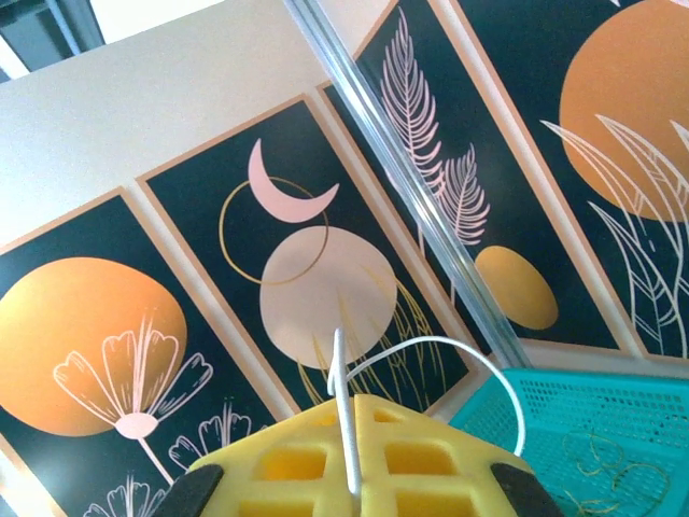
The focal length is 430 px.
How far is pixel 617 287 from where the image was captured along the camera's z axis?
57.7 centimetres

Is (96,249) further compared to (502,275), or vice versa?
(502,275)

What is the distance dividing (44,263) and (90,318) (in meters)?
0.101

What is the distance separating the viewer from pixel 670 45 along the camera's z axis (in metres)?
0.381

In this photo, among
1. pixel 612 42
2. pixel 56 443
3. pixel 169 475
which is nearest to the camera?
pixel 612 42

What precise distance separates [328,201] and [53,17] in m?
2.680

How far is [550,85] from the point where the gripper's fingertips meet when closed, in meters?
0.525

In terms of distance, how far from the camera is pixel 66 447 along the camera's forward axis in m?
0.607

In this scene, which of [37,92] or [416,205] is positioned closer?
[37,92]

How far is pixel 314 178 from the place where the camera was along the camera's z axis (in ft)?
2.507

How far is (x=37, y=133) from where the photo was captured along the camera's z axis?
2.014 feet

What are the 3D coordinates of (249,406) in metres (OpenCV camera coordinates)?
(-0.157, 0.237, 0.700)

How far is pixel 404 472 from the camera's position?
0.237 ft

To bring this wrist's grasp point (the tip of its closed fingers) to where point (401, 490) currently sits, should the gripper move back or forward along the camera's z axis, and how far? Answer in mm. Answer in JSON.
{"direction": "back", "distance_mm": 35}

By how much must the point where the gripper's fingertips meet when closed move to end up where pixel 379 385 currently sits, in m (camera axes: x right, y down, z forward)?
(0.063, 0.189, 0.686)

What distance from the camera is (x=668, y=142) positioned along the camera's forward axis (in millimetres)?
426

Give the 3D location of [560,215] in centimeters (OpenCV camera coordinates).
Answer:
(30.1, -6.5, 58.8)

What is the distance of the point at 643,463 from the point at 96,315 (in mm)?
804

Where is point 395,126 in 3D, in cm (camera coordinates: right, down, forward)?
(9.4, -24.9, 77.5)

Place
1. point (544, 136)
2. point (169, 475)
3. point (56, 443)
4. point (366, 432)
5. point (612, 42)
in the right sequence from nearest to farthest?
point (366, 432)
point (612, 42)
point (544, 136)
point (56, 443)
point (169, 475)

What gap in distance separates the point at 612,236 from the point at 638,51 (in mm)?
225

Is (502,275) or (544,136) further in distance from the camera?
(502,275)

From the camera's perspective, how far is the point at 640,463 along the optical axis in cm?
57.7

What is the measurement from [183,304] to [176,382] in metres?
0.123

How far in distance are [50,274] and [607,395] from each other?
834 mm

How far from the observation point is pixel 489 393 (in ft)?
2.492

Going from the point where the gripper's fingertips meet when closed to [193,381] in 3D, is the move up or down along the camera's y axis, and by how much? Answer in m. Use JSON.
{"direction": "down", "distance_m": 0.154}
